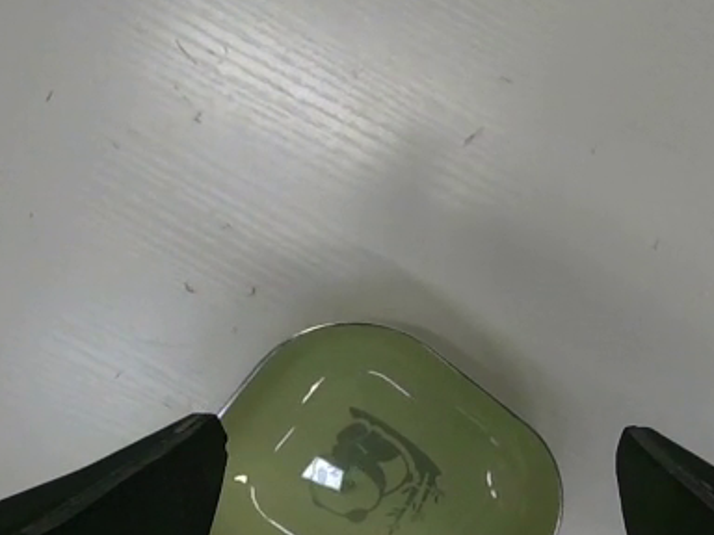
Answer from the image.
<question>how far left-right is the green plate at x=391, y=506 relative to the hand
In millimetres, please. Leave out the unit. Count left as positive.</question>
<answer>19</answer>
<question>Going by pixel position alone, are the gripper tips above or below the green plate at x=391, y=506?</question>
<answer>above</answer>
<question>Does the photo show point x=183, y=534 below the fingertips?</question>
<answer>yes</answer>
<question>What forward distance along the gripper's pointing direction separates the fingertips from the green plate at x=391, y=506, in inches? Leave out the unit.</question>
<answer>2.9</answer>
